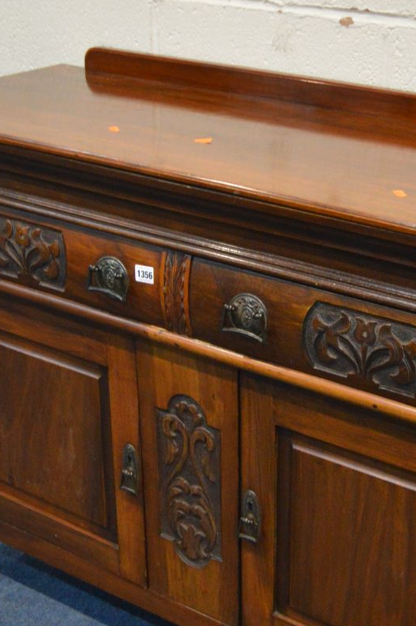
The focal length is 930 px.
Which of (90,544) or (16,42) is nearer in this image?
(90,544)

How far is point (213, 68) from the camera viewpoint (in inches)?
63.5

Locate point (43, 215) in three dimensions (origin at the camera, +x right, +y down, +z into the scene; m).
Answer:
(-0.22, -0.13, 1.31)

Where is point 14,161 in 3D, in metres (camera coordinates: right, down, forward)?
(-0.26, -0.20, 1.30)

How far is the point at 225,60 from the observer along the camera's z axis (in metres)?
1.63

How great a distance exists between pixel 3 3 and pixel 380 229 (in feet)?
3.92

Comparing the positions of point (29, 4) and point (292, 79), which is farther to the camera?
point (29, 4)

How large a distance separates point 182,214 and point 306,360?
240 millimetres

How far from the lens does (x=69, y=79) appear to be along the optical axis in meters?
1.71

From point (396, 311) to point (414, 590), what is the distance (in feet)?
1.26

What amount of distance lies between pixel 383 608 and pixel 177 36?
3.41 ft

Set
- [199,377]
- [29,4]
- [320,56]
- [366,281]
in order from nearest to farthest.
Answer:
[366,281]
[199,377]
[320,56]
[29,4]

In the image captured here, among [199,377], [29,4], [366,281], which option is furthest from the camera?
[29,4]

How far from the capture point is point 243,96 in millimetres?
1586

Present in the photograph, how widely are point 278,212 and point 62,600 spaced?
3.33 ft

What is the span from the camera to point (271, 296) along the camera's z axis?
1112mm

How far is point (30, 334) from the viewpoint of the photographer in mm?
1422

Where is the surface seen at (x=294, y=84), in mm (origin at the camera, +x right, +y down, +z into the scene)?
(142, -369, 1521)

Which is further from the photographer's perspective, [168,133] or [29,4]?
[29,4]

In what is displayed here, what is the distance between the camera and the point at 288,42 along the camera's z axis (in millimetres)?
1543

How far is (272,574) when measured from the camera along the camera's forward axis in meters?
1.29

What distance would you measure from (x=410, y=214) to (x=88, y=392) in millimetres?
604

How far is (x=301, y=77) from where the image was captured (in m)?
1.52
